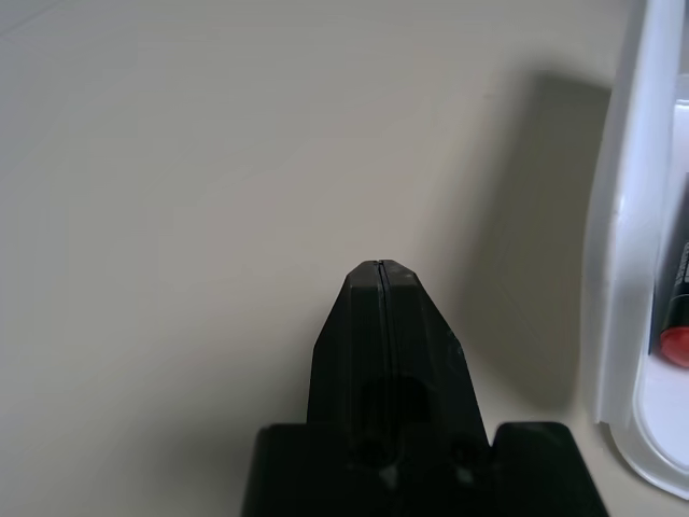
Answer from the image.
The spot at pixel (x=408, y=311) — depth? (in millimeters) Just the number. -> 90
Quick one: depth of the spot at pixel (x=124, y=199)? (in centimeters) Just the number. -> 17.3
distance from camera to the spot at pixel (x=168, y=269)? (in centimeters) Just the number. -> 15.5
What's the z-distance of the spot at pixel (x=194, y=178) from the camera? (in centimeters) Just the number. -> 18.0
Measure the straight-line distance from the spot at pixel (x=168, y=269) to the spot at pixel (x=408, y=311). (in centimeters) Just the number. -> 10.2
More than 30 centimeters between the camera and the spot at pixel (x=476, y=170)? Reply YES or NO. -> NO
